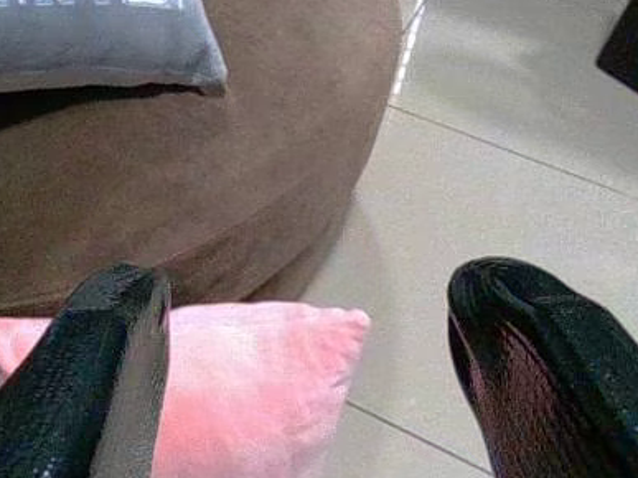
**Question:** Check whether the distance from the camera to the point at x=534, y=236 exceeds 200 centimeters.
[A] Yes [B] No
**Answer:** B

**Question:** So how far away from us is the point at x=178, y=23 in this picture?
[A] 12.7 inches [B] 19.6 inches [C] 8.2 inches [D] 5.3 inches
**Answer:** B

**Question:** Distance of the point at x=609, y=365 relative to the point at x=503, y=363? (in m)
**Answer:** 0.016 meters

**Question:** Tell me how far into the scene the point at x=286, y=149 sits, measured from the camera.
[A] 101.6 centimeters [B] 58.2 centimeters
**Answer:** B

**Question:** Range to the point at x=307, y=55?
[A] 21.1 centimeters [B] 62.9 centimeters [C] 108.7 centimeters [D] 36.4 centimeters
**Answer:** B

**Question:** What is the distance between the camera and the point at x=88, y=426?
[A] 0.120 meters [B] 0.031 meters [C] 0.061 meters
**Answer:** C

